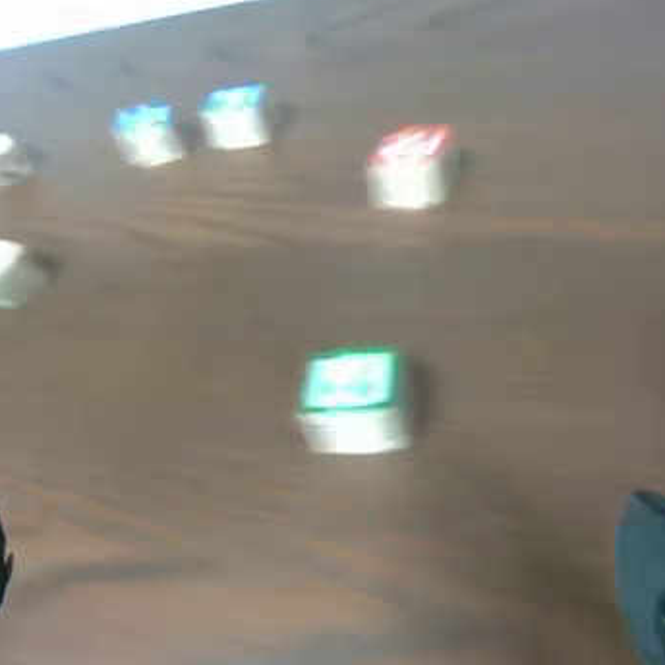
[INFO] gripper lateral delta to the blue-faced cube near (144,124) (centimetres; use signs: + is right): -11
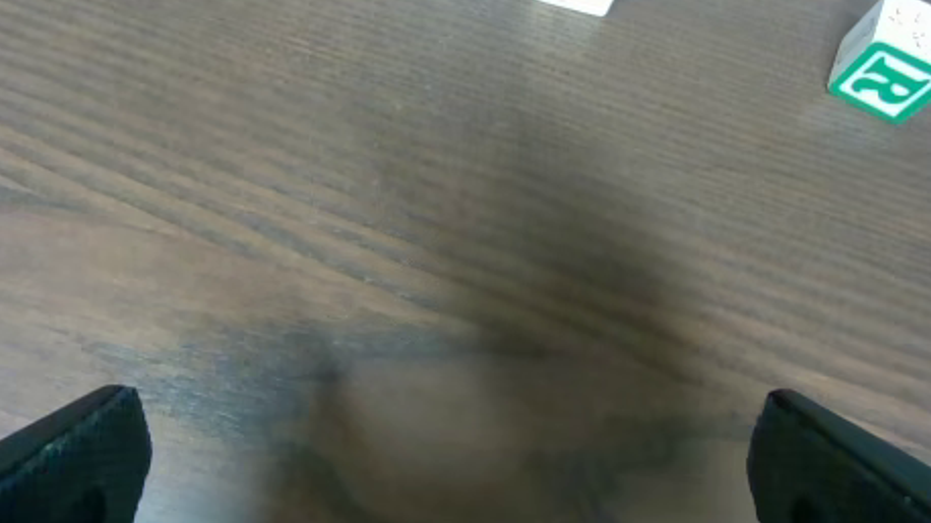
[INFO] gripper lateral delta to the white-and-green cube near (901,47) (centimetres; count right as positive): 16
